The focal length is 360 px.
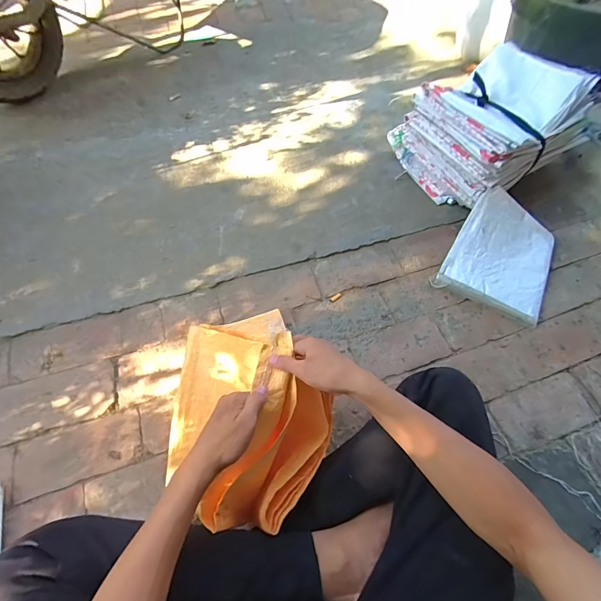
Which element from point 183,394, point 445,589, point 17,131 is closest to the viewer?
point 445,589

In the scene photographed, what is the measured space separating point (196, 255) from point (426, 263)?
0.534 m

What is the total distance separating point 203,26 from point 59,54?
54.8cm

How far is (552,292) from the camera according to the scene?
80.0 centimetres

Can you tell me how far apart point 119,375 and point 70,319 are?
6.71 inches

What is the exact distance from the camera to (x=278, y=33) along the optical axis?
4.655 ft

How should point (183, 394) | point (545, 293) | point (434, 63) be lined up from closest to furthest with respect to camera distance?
point (183, 394)
point (545, 293)
point (434, 63)

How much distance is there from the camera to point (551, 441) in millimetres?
641

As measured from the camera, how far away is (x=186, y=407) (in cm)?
58.6

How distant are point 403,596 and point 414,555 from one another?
0.139 ft

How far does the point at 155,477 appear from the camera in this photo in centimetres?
59.1

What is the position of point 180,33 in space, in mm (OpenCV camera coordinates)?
(-456, -1014, 1365)

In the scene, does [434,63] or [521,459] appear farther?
[434,63]

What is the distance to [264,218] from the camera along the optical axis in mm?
891

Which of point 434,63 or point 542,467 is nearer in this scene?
point 542,467

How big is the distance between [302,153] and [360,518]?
891mm

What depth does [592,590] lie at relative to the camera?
0.304 metres

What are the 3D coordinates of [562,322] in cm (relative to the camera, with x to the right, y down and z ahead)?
(56.3, 4.8, 76.4)

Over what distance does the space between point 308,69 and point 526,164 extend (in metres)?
0.866

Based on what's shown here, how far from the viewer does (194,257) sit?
0.816m

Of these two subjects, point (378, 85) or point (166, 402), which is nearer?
point (166, 402)

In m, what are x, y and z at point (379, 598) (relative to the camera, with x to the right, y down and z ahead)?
(0.093, 0.350, 0.417)

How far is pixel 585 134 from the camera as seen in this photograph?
0.928 m
